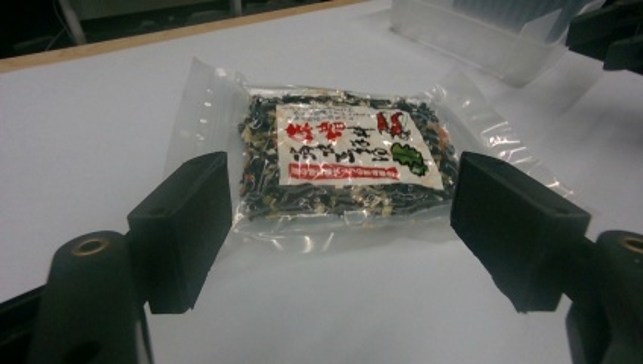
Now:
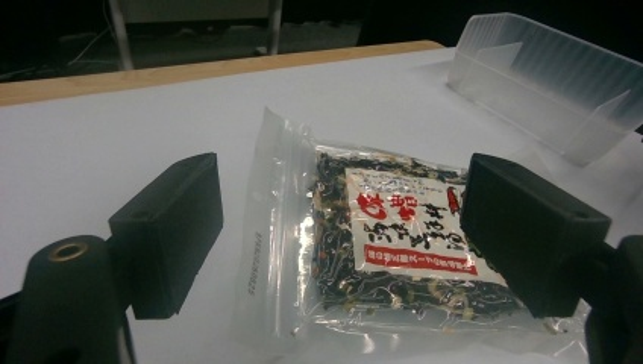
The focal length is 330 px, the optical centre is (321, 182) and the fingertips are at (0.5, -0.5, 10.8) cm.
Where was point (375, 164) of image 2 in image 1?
[306, 99]
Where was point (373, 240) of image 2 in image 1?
[298, 159]
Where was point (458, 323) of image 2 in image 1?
[377, 220]
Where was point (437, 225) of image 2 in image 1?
[363, 142]
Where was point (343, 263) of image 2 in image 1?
[268, 181]
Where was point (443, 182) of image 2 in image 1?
[374, 109]
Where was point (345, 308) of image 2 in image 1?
[269, 218]
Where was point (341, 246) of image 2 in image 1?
[267, 168]
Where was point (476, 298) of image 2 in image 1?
[395, 196]
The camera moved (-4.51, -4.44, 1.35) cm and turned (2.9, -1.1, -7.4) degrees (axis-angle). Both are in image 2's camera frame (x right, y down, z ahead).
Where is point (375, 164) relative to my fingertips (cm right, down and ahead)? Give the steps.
In image 1: (306, 99)
Lens distortion: small
Without the rotation = (306, 99) rotated by (-2.9, 1.1, 7.4) degrees = (322, 116)
Disparity in x = 322 − 375 = -53 px
Pixels from centre = 322 − 321 = 1 px
Depth = (focal length × move right − pixels from centre × move ahead) ÷ disparity = (330 × (-4.51) − 1 × 1.35) ÷ (-53) = (-1488.3 − 1.35) ÷ (-53) = -1489.65 ÷ (-53) = 28.1 cm
Right of the camera = (x − centre x) × depth ÷ focal length = (375 − 321) × 28.1 ÷ 330 = 4.6 cm
Down from the camera = (y − centre y) × depth ÷ focal length = (164 − 182) × 28.1 ÷ 330 = -1.5 cm
Offset = (right, down, depth) − fingertips = (4.6, -1.5, 28.1) − (0.5, -0.5, 10.8) = (4.1, -1.0, 17.3) cm
Is that point where the fingertips would close? no
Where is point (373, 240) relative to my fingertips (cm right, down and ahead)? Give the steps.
In image 1: (298, 159)
Lens distortion: small
Without the rotation = (298, 159) rotated by (-2.9, 1.1, 7.4) degrees = (306, 173)
Disparity in x = 306 − 373 = -67 px
Pixels from centre = 306 − 321 = -15 px
Depth = (focal length × move right − pixels from centre × move ahead) ÷ disparity = (330 × (-4.51) − (-15) × 1.35) ÷ (-67) = (-1488.3 − (-20.25)) ÷ (-67) = -1468.05 ÷ (-67) = 21.9 cm
Right of the camera = (x − centre x) × depth ÷ focal length = (373 − 321) × 21.9 ÷ 330 = 3.5 cm
Down from the camera = (y − centre y) × depth ÷ focal length = (240 − 182) × 21.9 ÷ 330 = 3.8 cm
Offset = (right, down, depth) − fingertips = (3.5, 3.8, 21.9) − (0.5, -0.5, 10.8) = (3.0, 4.3, 11.1) cm
Is that point where the fingertips would close? no
